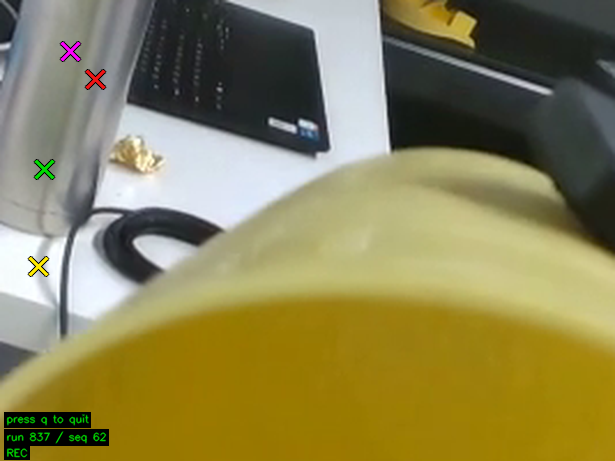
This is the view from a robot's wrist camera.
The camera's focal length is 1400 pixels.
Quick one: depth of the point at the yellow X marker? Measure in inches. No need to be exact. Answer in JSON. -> {"value_in": 29}
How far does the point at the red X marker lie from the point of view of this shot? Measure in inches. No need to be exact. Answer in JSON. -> {"value_in": 29}
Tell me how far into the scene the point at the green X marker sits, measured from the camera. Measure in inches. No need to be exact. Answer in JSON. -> {"value_in": 29}
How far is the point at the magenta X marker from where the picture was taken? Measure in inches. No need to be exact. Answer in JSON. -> {"value_in": 28}
